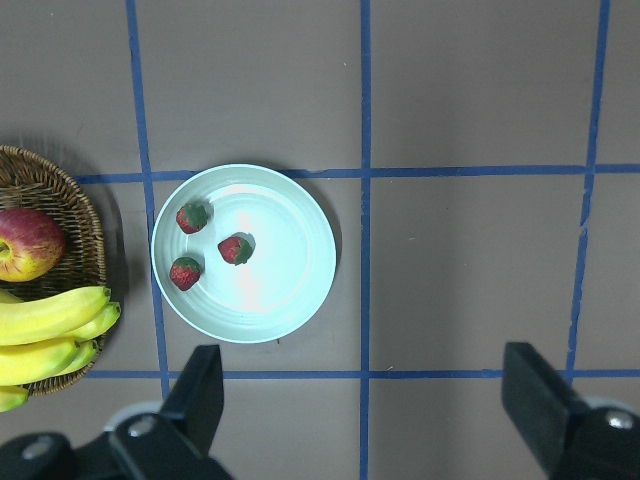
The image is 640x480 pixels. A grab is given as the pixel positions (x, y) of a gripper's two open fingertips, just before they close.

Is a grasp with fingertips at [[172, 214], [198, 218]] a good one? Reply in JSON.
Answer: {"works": false, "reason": "too_narrow"}

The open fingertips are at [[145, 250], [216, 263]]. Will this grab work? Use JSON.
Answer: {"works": true}

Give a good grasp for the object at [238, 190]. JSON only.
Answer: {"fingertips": [[167, 188], [217, 228]]}

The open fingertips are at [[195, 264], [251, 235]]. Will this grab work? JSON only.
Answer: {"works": false, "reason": "blocked"}

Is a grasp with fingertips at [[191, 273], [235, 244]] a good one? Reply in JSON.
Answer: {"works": false, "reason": "finger_hits_object"}

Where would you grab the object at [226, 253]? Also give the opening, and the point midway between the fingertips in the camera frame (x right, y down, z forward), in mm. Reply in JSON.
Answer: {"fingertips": [[220, 260], [258, 237]], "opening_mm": 50, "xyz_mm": [-97, 12, 510]}

